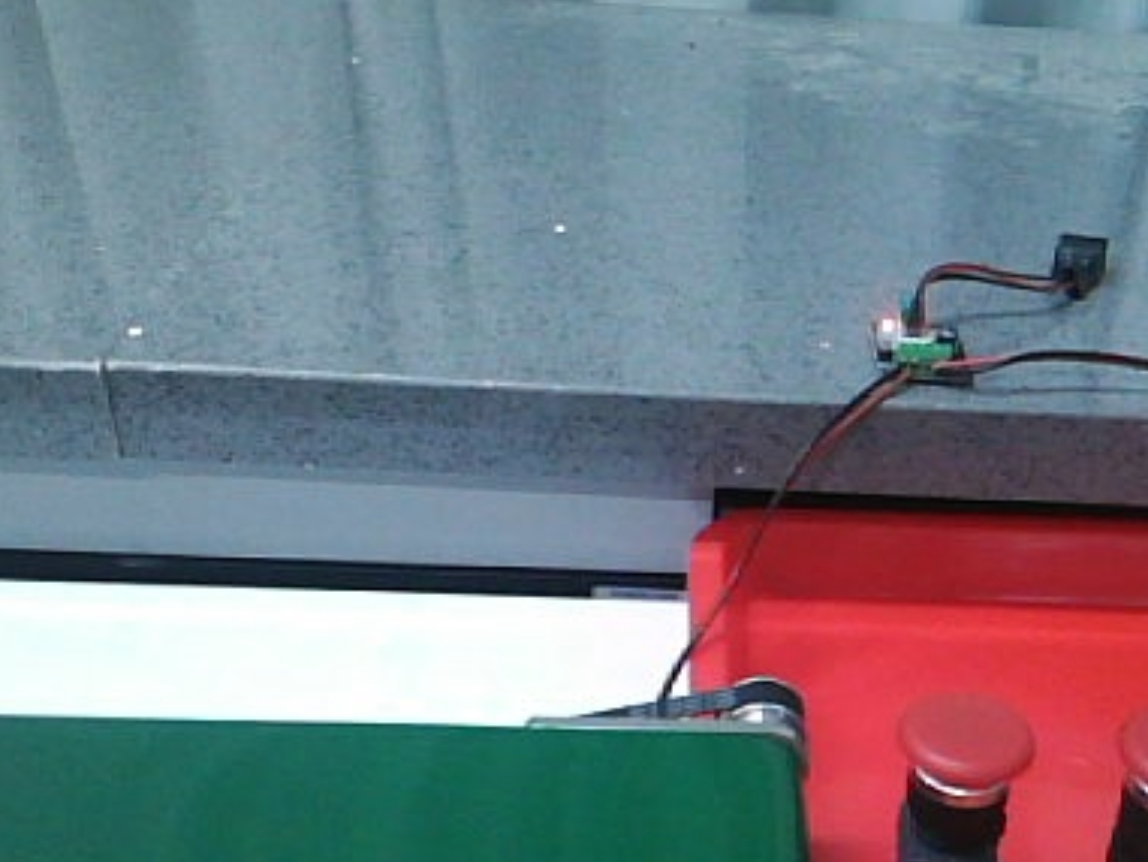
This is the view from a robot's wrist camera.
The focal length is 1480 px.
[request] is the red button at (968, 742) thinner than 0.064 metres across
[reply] yep
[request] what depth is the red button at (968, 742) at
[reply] roughly 0.410 metres
